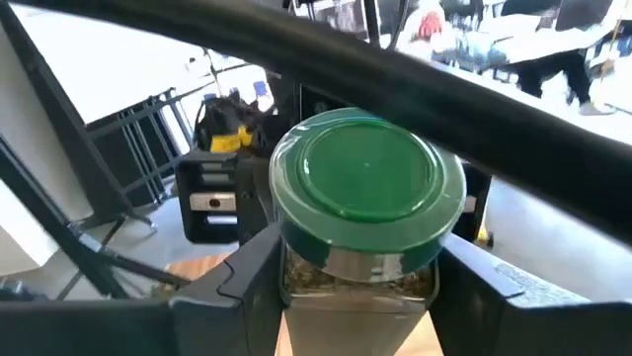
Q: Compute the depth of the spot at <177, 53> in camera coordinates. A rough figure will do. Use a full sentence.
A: The spot at <177, 53> has a depth from the camera of 2.9 meters.
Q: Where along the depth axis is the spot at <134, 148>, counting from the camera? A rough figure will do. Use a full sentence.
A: The spot at <134, 148> is at a depth of 2.7 meters.
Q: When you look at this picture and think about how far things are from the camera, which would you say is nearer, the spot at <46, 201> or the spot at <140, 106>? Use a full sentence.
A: Depth-wise, of the spot at <46, 201> and the spot at <140, 106>, the nearer is the spot at <46, 201>.
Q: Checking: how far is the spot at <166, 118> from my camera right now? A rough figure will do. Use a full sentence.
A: The spot at <166, 118> sits 2.8 meters from the camera.
